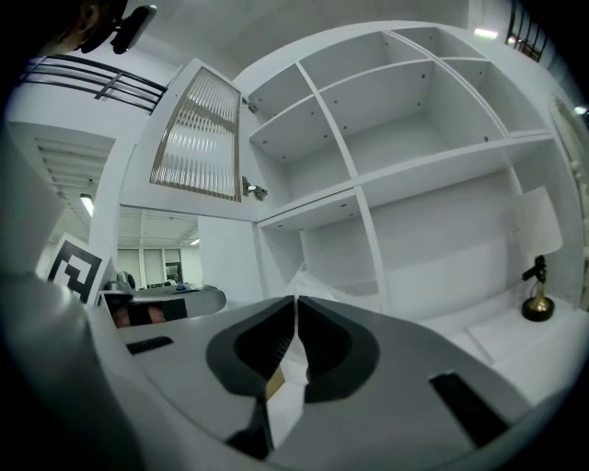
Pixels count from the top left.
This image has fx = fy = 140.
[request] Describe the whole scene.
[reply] A grey gripper with black fingers holds something thin and white in front of a white shelving unit with mostly empty compartments. A cabinet door with a ribbed glass panel stands open on the left, and a small table lamp sits on the right. Behind the unit are black railings and a room with ceiling lights.
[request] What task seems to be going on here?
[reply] Gripping a thin white item near shelves
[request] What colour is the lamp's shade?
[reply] The lamp's shade is white.
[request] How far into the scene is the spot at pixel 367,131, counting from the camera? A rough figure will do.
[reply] I'd estimate 461 mm.
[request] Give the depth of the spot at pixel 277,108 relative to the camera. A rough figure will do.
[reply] I'd estimate 590 mm.
